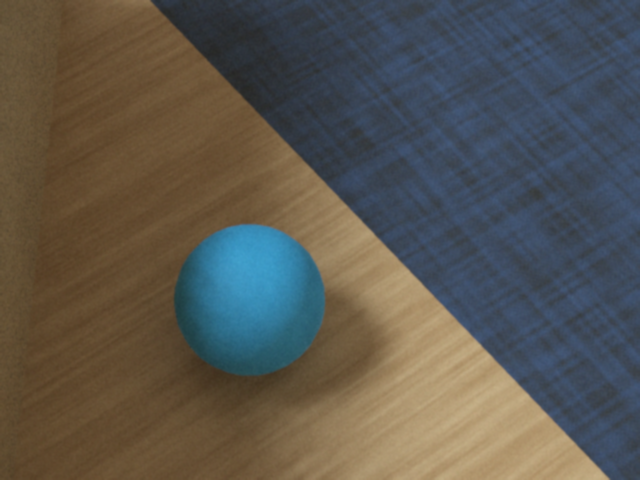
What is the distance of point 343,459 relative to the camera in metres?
0.580

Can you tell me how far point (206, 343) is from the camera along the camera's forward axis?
0.568m

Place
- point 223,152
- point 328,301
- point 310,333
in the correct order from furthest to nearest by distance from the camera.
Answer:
1. point 223,152
2. point 328,301
3. point 310,333

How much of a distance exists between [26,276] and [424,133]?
0.182 meters

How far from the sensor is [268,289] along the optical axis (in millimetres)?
559

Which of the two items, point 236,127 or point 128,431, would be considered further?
point 236,127

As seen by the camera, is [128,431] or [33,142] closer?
[128,431]

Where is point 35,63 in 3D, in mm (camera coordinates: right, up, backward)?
(-115, 71, -631)

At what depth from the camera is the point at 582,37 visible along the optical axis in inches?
27.66

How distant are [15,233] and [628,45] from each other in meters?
0.291

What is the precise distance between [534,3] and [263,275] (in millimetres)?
229

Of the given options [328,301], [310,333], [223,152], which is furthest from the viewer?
[223,152]

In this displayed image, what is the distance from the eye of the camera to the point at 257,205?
646 millimetres

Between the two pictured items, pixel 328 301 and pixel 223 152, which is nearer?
pixel 328 301

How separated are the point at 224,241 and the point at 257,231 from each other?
0.013 metres

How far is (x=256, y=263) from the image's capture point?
0.562 m

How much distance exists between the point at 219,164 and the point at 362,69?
3.22 inches

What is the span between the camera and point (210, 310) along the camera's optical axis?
0.561m

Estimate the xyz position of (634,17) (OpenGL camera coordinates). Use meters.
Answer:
(0.143, 0.101, -0.710)

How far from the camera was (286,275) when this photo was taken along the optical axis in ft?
1.849

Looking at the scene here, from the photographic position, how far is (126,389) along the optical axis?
59.6 centimetres

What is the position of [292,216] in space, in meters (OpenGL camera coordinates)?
(-0.011, 0.010, -0.643)

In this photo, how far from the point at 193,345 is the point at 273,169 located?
110 mm
